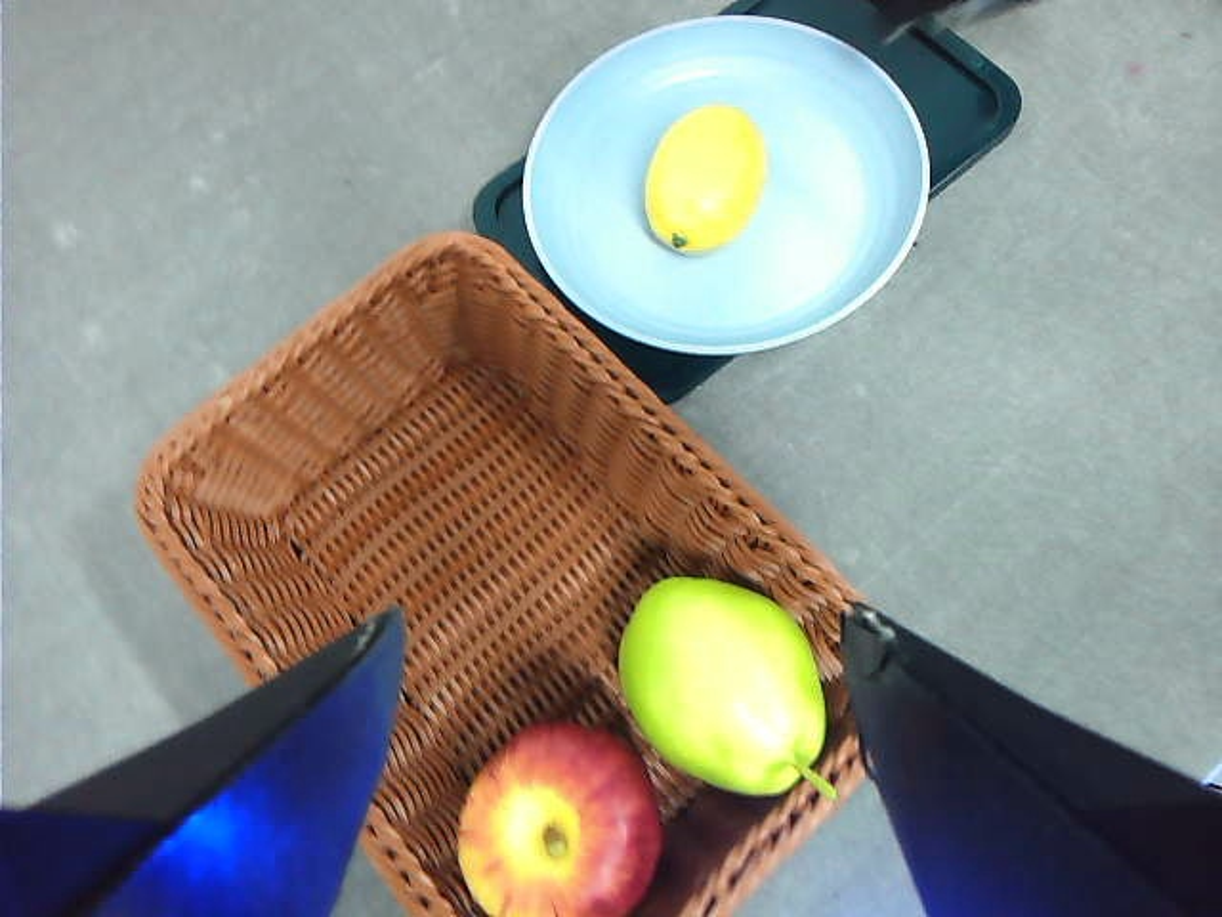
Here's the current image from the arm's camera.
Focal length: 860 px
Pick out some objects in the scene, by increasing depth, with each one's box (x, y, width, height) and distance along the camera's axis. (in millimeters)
yellow lemon: [645, 105, 123, 149], 425 mm
brown wicker basket: [137, 233, 726, 682], 426 mm
light blue plate: [523, 15, 407, 340], 453 mm
dark green tray: [474, 0, 548, 401], 470 mm

